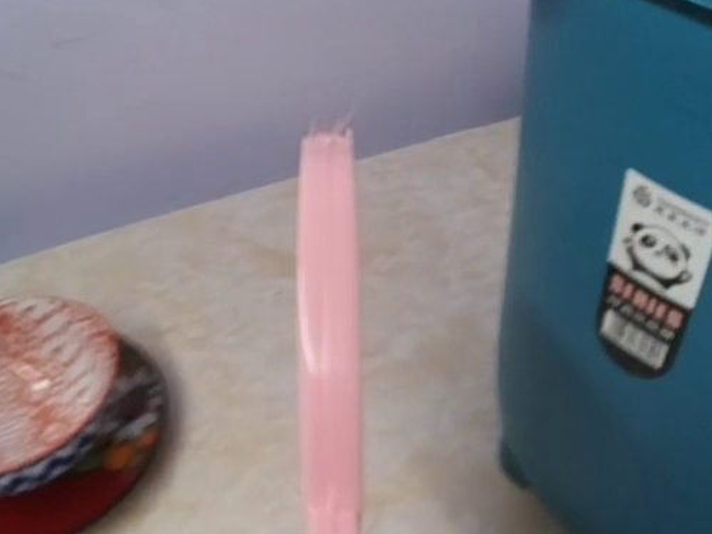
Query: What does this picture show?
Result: A long pink plastic object stands upright in the middle of the view above a beige mottled surface, with a blue container bearing a panda label on the right and a patterned bowl on the left.
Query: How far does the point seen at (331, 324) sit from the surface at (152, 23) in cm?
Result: 45.9 centimeters
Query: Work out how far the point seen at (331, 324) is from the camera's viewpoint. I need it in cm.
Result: 10.6 centimeters
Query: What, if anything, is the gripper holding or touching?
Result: No gripper fingers can be clearly made out, so it isn't plain whether anything is being held.
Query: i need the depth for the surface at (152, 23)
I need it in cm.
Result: 50.1 centimeters
